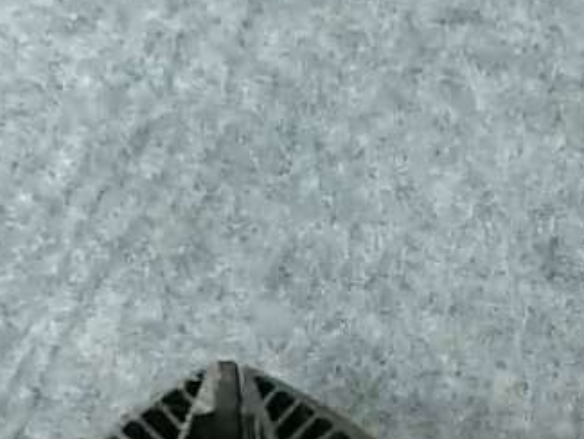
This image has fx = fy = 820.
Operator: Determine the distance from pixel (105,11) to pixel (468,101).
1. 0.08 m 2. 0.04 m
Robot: 1
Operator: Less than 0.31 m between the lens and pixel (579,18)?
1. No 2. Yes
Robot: 2
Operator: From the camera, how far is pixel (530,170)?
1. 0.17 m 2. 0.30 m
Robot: 1
